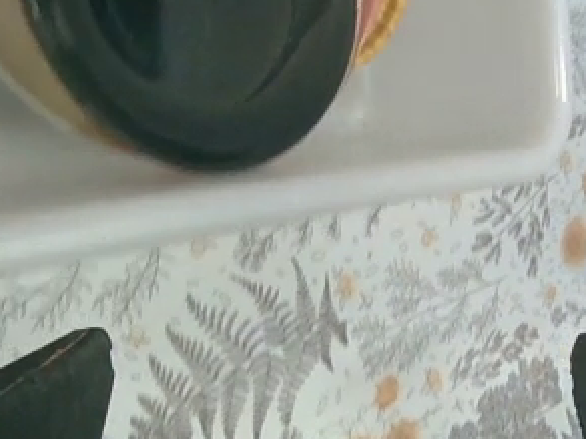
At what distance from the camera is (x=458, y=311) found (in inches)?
21.72

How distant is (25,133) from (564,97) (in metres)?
0.269

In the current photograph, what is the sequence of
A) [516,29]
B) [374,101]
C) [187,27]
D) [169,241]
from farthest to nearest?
1. [374,101]
2. [516,29]
3. [187,27]
4. [169,241]

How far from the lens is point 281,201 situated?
0.302m

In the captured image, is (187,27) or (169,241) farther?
(187,27)

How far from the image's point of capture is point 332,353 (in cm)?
48.2

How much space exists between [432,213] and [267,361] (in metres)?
0.161

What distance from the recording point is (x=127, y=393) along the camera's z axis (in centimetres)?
40.1

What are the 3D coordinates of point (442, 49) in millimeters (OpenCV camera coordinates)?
(84, -95, 439)

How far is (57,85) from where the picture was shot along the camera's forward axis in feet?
1.009

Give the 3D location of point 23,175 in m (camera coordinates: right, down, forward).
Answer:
(-0.123, -0.020, 0.370)

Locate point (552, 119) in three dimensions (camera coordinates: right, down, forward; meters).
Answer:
(0.137, -0.053, 0.408)

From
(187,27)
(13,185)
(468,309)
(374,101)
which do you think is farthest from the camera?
(468,309)

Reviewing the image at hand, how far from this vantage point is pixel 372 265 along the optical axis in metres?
0.501

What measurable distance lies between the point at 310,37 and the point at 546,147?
14.5 centimetres

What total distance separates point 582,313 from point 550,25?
0.323 meters

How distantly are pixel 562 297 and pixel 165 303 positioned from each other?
36.0 cm

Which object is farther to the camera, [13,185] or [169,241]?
[13,185]

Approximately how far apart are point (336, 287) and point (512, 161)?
145mm

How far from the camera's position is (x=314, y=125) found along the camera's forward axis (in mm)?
340

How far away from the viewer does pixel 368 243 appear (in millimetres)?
498

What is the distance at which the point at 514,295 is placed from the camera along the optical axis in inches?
23.27

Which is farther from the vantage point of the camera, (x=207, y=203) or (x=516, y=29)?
(x=516, y=29)
